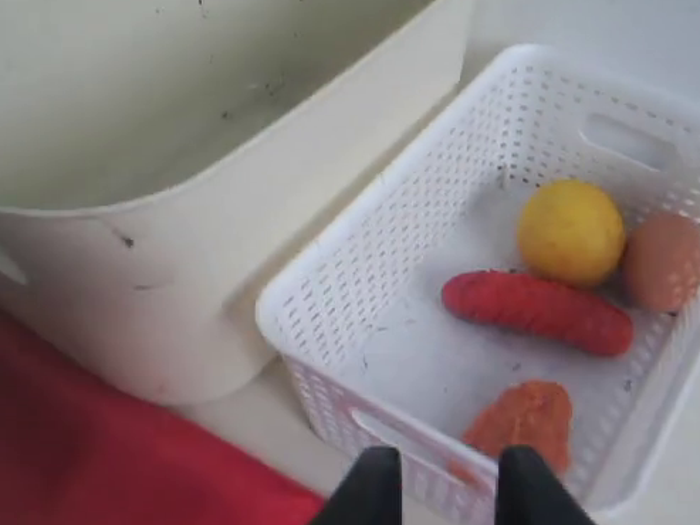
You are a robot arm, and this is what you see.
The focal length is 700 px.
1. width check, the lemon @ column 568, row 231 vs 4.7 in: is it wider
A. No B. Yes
A
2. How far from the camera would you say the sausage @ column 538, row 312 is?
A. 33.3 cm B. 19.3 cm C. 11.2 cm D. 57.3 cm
A
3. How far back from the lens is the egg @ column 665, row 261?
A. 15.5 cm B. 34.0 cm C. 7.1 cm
B
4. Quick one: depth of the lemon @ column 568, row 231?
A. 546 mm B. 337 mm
B
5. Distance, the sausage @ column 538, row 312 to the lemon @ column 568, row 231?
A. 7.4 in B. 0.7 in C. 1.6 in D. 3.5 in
C
